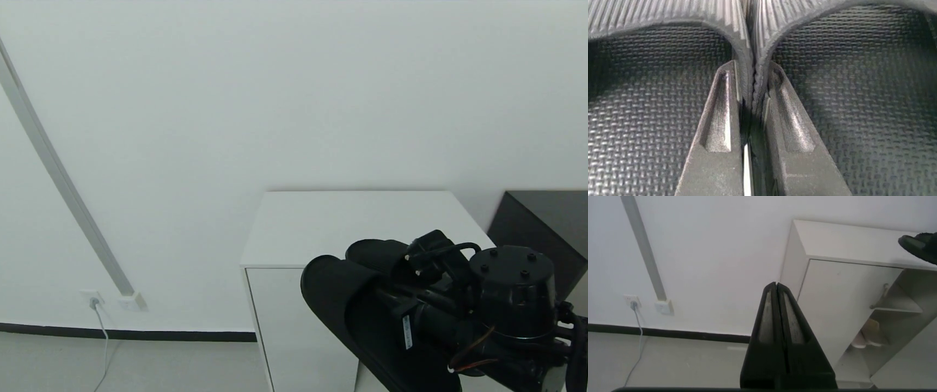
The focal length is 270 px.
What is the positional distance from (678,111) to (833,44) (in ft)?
0.27

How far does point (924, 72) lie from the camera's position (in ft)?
0.45

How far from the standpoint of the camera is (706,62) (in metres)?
0.13

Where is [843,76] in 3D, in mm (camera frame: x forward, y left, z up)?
(136, -39, 11)

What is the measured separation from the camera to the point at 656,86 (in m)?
0.12

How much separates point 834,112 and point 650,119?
0.08 meters

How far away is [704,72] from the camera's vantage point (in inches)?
5.03

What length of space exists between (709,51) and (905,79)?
0.306 ft

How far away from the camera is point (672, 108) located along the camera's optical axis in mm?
121

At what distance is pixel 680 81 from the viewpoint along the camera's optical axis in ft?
0.41

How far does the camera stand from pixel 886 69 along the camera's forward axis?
0.14 m

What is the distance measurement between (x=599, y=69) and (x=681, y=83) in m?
0.04

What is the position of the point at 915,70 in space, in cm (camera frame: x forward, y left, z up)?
(13.6, -7.2, 1.3)

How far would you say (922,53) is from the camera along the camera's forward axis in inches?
5.36

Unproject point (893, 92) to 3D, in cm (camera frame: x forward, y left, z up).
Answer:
(13.5, -6.1, 0.3)

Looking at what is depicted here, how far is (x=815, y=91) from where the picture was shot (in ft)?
0.43

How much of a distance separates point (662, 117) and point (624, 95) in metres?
0.02
